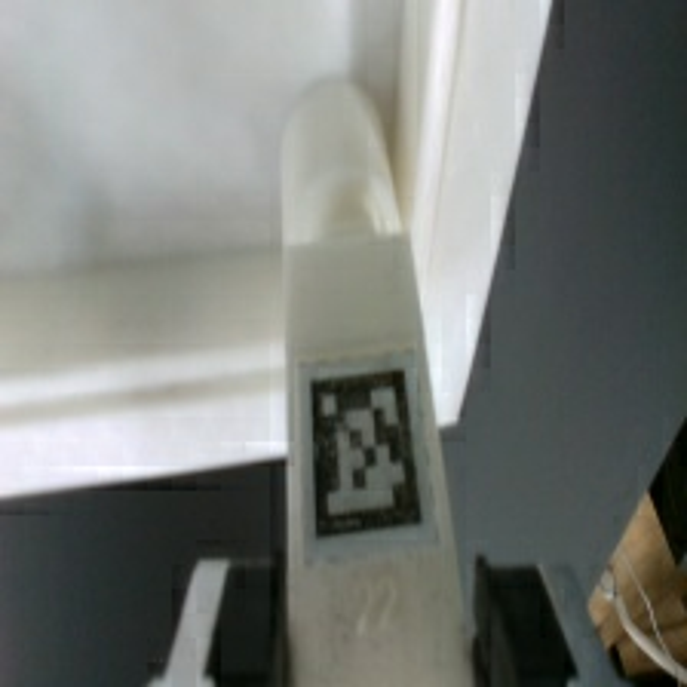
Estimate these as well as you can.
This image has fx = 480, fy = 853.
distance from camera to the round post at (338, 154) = 13.1 centimeters
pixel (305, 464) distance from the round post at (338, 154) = 6.6 centimeters
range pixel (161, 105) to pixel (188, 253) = 3.1 centimeters
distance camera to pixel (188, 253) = 16.1 centimeters
